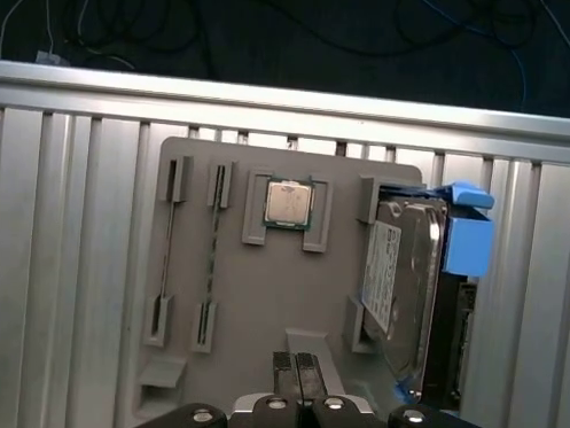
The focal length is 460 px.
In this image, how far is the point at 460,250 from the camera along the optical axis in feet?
0.691

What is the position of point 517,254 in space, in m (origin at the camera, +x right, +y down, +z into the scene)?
(0.189, 0.032, 0.375)

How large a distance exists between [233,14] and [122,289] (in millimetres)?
954

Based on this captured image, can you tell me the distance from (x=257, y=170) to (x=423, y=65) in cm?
95.7

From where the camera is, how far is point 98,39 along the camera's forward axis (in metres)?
1.135

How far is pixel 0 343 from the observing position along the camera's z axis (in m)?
0.361

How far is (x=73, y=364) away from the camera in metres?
0.366

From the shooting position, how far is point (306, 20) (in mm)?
1135

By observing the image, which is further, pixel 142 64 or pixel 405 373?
pixel 142 64

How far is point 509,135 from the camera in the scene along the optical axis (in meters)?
0.372

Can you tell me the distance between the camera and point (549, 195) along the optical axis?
0.372 m

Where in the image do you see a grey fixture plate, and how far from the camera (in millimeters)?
[243, 295], 361 millimeters

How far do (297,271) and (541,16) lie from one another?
3.828 ft

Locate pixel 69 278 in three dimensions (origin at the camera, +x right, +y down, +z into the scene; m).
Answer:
(-0.175, 0.052, 0.361)

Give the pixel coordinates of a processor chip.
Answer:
[288, 202]

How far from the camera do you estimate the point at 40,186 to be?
358 mm

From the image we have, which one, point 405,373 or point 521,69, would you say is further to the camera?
point 521,69

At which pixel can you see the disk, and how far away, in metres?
(405, 273), 0.250 metres

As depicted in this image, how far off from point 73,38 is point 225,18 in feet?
1.307

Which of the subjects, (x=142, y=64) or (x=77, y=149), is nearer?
(x=77, y=149)
